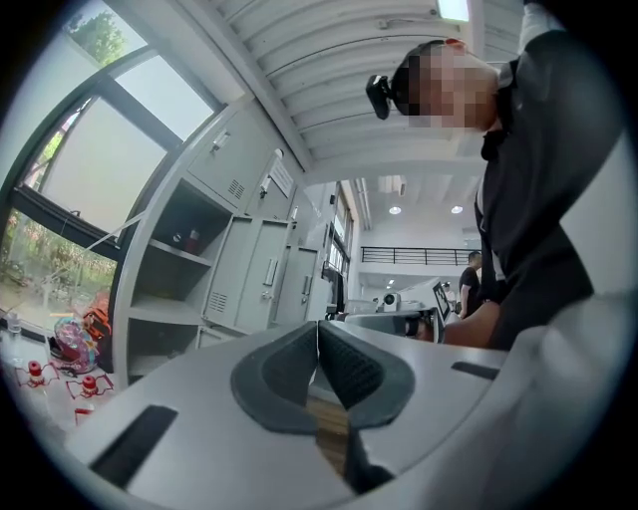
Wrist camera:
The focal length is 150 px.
[request] How far off is the spot at pixel (418, 328) from whoever took this picture?
a: 323 mm
b: 86 mm
c: 166 mm
d: 626 mm
[reply] c
[request] How much distance separates the camera from the spot at pixel (332, 134)?
a: 1587 mm
b: 2969 mm
[reply] a
[request] Say whether the spot at pixel (230, 230) sits closer to the lens than the spot at pixel (440, 293) does.
a: No
b: Yes
[reply] a
[request] the spot at pixel (180, 305) further from lens than the spot at pixel (446, 307)
a: No
b: Yes
[reply] b
[request] Estimate depth: the spot at pixel (354, 154).
a: 1775 mm
b: 1236 mm
[reply] a
[request] dist the spot at pixel (332, 134) to the spot at pixel (354, 154)?
a: 604 mm
b: 394 mm
[reply] b
[request] Say how far the spot at pixel (440, 293) is from the spot at pixel (180, 305).
a: 1640 mm
b: 3127 mm
c: 860 mm
[reply] c
